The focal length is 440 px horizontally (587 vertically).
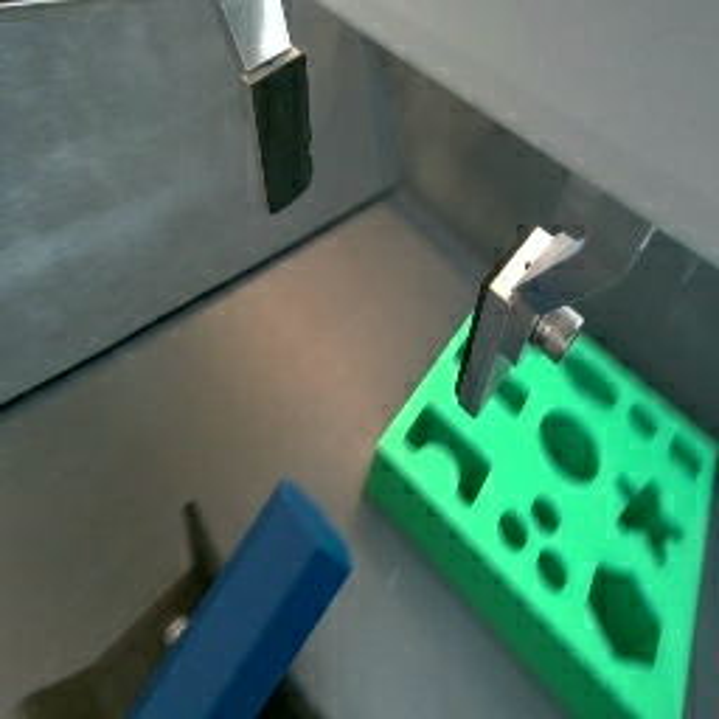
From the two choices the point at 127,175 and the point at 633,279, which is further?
the point at 633,279

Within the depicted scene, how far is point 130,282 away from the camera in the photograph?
38.4 centimetres

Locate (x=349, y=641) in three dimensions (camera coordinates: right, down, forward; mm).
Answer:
(-1, 147, 302)

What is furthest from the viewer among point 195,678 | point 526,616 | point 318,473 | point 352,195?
point 352,195

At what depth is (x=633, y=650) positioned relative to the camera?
312 mm

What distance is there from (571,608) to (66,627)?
328mm

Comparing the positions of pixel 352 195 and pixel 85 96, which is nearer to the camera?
pixel 85 96

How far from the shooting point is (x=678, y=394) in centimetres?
44.8

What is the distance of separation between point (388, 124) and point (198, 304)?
32.1 centimetres

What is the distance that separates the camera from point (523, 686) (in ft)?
1.016

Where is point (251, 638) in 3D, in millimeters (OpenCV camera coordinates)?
(-45, 94, 194)

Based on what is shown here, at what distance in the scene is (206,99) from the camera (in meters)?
0.432

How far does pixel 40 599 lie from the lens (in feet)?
0.910

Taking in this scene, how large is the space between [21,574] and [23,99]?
269 mm

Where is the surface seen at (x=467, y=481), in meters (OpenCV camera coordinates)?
(0.095, 0.075, 0.359)

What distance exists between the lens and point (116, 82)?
38.2cm

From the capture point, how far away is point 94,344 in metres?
0.366

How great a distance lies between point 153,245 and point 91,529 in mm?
190

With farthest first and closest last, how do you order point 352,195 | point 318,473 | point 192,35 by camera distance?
point 352,195 → point 192,35 → point 318,473

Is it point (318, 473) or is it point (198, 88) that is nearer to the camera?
point (318, 473)

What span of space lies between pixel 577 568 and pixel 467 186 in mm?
356

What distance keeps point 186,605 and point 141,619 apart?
27mm

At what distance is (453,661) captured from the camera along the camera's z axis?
309 millimetres
